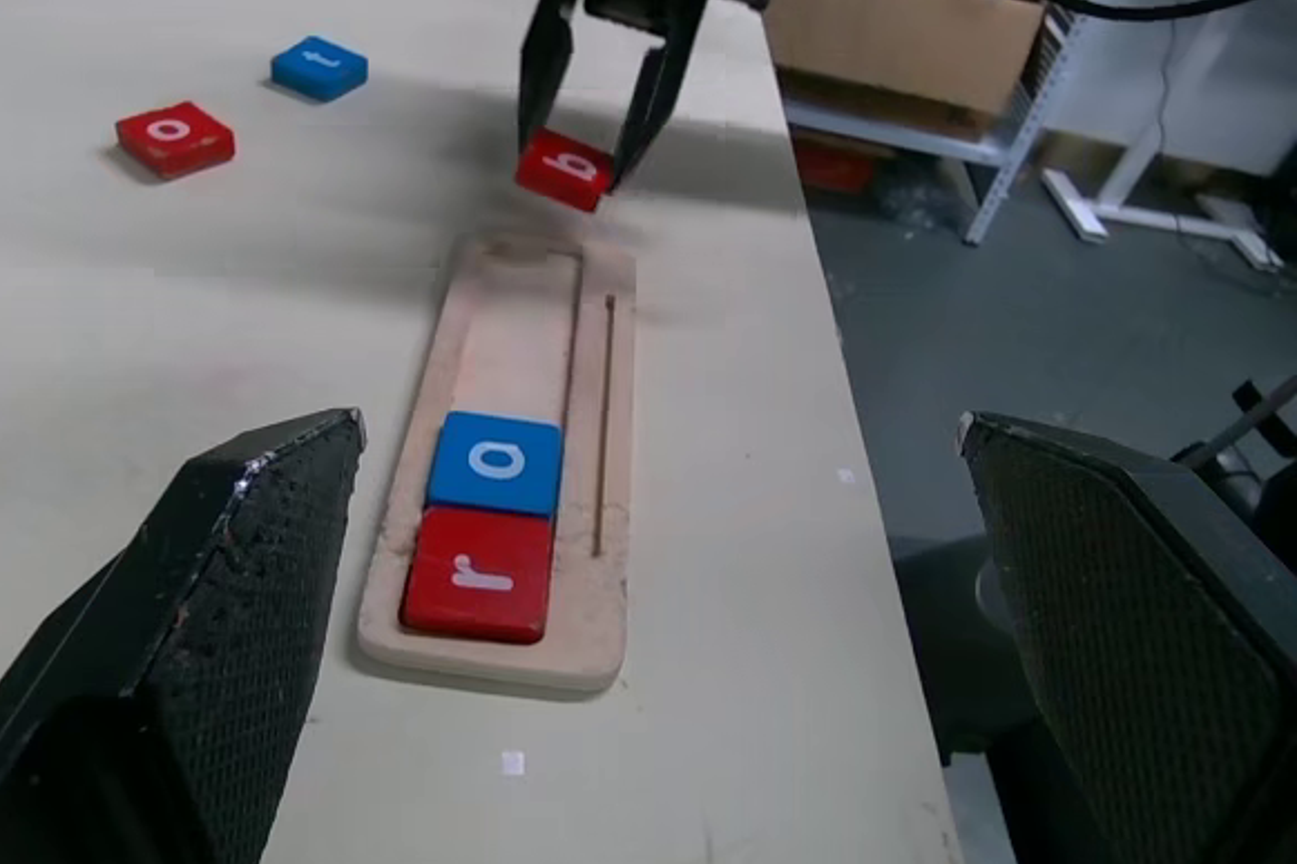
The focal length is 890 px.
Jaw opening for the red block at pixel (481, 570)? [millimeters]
approximately 32 millimetres
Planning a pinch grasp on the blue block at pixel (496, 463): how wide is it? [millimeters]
approximately 33 millimetres
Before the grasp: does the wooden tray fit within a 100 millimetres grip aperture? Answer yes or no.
yes
